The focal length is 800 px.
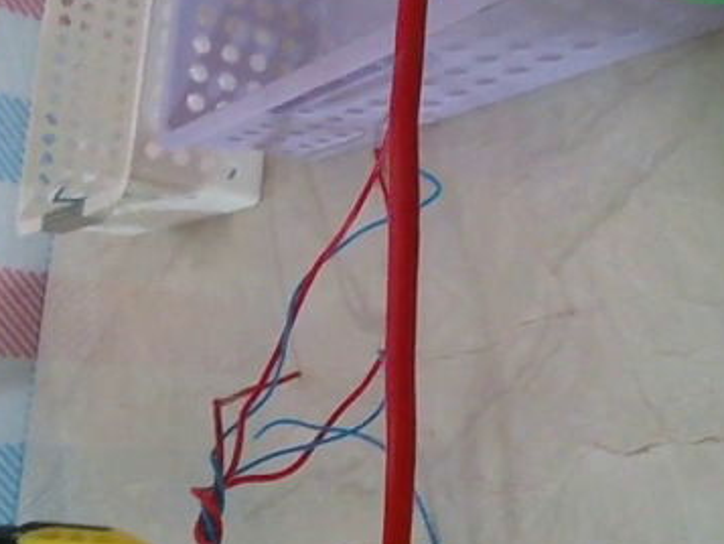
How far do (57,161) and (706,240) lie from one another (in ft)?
1.565

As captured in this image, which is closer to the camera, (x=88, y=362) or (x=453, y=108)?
(x=453, y=108)

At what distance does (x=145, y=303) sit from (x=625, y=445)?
405mm

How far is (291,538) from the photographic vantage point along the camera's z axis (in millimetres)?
388

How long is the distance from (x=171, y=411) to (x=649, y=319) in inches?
13.72

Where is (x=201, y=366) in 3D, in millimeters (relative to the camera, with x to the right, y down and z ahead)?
(-98, 58, 490)

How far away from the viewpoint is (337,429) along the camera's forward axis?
363 mm

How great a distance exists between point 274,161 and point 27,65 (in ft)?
1.654

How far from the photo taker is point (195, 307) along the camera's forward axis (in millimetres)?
510

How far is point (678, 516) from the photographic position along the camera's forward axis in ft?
0.762

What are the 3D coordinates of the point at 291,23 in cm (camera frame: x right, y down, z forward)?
(-3.7, -13.0, 42.3)

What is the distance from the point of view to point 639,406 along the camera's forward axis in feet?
0.814

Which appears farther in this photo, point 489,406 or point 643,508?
point 489,406

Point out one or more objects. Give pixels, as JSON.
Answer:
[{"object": "red cable", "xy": [400, 216]}]

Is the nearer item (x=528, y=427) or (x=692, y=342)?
(x=692, y=342)

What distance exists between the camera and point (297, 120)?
1.084 feet

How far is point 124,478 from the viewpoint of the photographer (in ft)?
1.834

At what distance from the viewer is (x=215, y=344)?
0.480 meters
